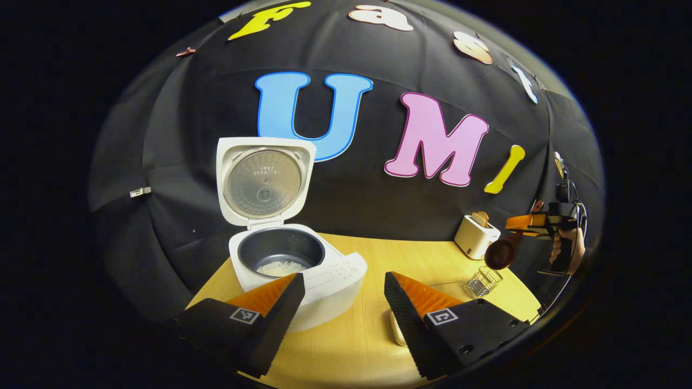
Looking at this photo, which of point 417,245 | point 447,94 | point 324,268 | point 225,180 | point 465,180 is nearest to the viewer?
point 324,268

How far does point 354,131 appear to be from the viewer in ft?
1.479

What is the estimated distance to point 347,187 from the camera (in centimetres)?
55.4

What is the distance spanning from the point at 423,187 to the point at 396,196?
0.104 metres

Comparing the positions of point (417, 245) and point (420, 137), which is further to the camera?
point (417, 245)

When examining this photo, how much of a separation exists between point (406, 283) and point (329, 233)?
1.902ft

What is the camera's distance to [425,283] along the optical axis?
466mm

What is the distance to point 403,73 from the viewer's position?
1.146 ft

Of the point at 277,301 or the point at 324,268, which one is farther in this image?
the point at 324,268

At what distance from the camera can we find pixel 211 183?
51.2 centimetres

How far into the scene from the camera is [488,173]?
51.3 centimetres

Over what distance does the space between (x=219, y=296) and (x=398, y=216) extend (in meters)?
0.660

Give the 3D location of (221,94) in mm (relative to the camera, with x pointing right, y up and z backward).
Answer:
(-395, 380, -347)

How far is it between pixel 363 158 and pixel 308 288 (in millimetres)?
411

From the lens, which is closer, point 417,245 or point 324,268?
point 324,268

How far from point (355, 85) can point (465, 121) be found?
368 millimetres

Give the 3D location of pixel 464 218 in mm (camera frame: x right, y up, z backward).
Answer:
(555, -103, -672)

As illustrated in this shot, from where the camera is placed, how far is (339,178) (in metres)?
0.534

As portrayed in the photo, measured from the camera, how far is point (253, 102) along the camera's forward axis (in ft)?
1.254

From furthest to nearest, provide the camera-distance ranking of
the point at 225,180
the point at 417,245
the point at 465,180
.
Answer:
the point at 417,245, the point at 465,180, the point at 225,180

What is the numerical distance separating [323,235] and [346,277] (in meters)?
0.447

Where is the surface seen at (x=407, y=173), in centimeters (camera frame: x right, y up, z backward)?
(19.9, 9.2, -52.3)

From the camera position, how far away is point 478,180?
0.541 metres
